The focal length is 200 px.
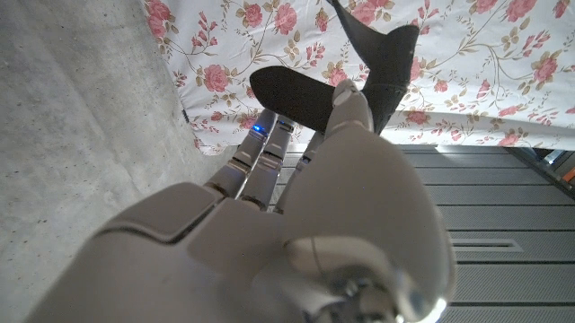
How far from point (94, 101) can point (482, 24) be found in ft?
3.424

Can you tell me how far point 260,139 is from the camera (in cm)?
14.2

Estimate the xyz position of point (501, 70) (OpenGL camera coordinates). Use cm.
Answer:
(62.6, 27.0, -59.3)

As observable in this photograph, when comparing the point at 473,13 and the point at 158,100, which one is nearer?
the point at 473,13

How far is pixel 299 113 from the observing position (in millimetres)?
144

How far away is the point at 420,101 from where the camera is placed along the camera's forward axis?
669 mm

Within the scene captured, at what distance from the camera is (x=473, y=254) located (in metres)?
1.212

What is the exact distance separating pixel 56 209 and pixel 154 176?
0.323m

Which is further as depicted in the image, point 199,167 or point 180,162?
point 199,167

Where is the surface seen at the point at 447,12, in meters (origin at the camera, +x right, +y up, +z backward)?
(0.409, 0.378, -0.521)

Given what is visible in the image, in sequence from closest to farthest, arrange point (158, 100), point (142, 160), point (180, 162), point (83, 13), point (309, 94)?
1. point (309, 94)
2. point (83, 13)
3. point (142, 160)
4. point (158, 100)
5. point (180, 162)

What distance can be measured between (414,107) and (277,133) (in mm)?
720

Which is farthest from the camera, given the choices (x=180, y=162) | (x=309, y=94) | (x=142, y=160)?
(x=180, y=162)

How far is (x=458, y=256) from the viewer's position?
3.955 ft

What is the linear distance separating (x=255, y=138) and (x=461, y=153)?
2406 millimetres

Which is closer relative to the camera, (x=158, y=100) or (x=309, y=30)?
(x=309, y=30)

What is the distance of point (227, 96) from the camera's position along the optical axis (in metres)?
0.685

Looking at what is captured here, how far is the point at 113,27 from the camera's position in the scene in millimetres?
580

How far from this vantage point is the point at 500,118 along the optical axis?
703 millimetres

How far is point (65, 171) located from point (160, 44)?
40.2 cm

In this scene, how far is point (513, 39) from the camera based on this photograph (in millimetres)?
549

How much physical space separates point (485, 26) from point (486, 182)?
5.256 ft

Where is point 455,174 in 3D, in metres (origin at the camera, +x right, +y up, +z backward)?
(1.406, -0.046, -1.702)
